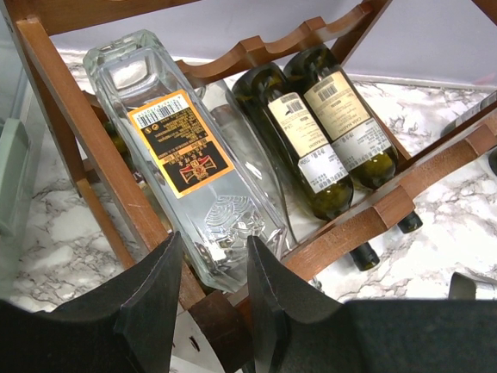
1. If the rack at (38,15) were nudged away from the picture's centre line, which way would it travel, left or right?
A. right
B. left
B.
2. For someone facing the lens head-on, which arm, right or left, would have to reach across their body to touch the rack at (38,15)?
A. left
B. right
A.
